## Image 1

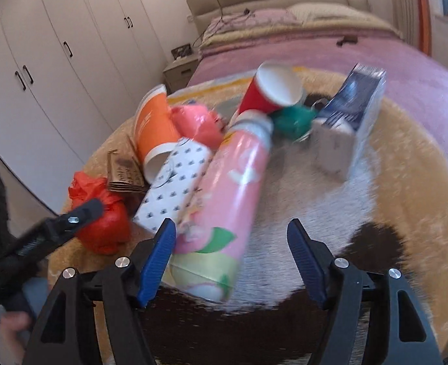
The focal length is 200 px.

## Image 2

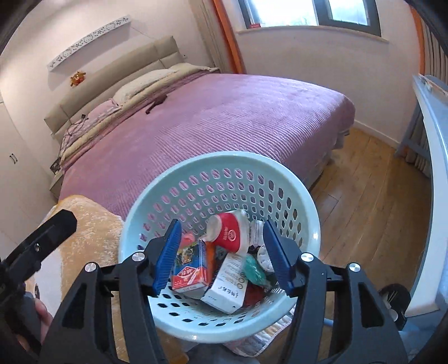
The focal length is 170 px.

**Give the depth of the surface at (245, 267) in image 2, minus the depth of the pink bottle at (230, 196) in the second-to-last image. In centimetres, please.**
12.2 cm

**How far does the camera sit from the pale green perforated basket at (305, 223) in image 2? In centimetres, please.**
16.8 cm

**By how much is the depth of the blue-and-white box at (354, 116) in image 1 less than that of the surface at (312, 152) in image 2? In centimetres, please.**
47.8 cm

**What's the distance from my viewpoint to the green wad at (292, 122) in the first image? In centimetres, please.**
18.7 cm

